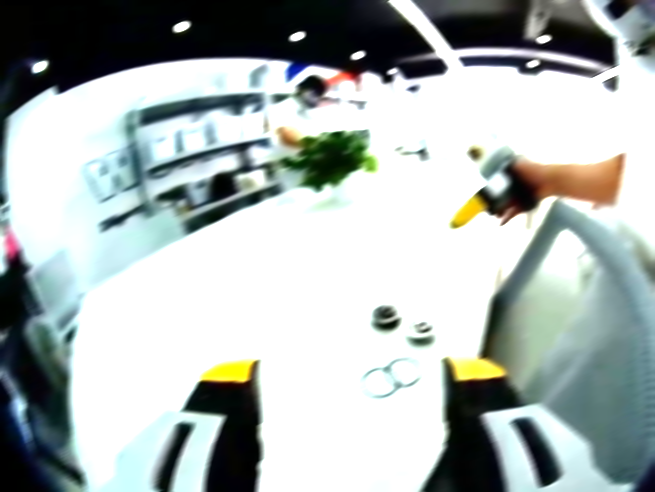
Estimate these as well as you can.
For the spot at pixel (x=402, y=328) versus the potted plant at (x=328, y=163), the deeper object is the potted plant at (x=328, y=163).
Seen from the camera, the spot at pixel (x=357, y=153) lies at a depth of 86.3 cm.
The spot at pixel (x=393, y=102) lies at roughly 457.9 cm from the camera.
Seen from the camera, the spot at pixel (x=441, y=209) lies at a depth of 74.0 cm.
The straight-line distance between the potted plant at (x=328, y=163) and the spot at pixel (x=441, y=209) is 44.7 cm.
